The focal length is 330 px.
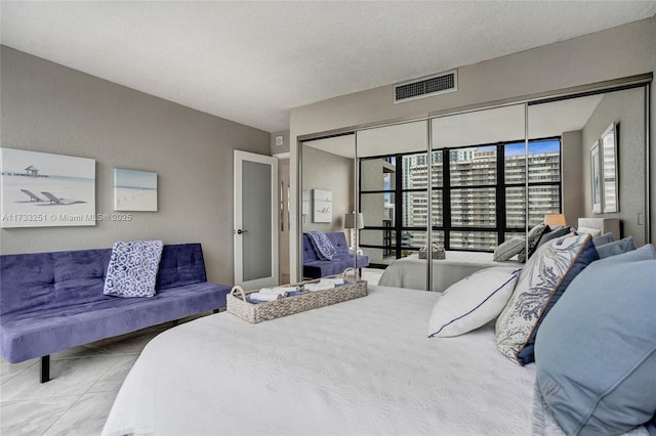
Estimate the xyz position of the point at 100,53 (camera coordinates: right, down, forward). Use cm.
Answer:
(-192, -139, 282)

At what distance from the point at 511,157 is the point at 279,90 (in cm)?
242

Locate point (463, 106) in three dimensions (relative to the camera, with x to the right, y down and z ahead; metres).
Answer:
(1.26, -1.03, 3.09)

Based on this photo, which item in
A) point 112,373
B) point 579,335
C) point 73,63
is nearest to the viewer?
point 579,335

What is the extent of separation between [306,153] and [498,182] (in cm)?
223

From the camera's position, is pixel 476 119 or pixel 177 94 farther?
pixel 177 94

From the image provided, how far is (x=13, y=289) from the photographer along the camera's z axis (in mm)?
2598

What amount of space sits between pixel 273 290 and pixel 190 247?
2.41 metres

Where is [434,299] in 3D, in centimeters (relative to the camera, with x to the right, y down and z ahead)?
(63, 48, 198)

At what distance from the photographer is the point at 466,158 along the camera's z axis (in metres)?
3.12

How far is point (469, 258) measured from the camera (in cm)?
310

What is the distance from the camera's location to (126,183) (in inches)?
137

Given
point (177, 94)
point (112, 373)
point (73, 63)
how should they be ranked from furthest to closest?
point (177, 94), point (73, 63), point (112, 373)

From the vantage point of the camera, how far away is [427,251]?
329cm

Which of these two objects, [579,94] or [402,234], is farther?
[402,234]

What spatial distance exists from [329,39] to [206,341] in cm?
235

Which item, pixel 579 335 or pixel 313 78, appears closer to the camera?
pixel 579 335

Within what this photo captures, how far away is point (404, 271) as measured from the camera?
338 cm

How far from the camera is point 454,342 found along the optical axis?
130cm

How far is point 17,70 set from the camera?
2785 millimetres

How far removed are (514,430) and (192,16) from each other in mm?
2780

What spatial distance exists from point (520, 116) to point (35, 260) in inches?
168

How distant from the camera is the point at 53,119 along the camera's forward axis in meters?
2.99
